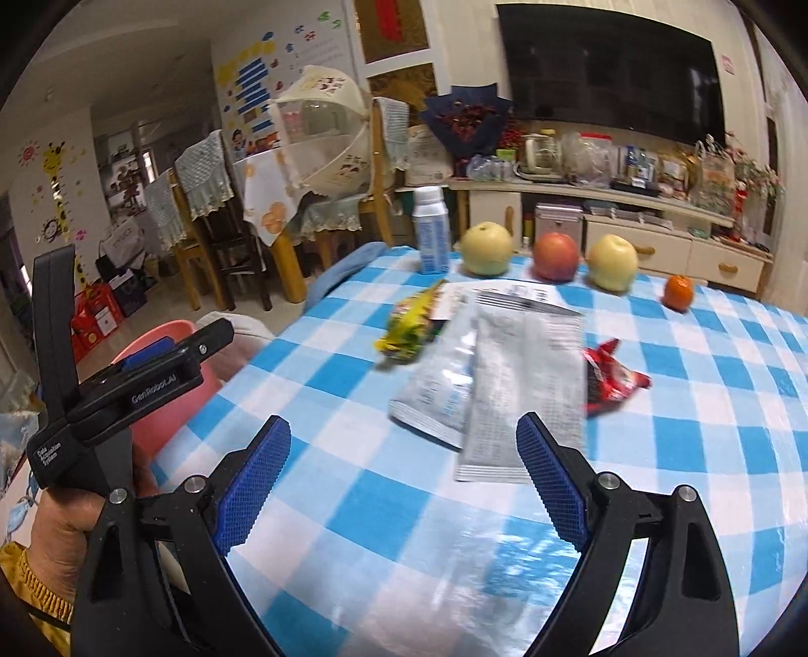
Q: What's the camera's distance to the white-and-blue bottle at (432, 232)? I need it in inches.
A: about 18 in
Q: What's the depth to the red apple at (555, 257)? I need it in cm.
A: about 39 cm
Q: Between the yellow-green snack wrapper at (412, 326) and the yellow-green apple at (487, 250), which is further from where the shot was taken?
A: the yellow-green apple
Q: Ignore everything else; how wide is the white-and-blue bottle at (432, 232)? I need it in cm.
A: about 5 cm
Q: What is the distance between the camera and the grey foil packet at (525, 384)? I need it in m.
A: about 0.21 m
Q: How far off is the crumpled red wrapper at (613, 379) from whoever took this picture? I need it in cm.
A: about 23 cm
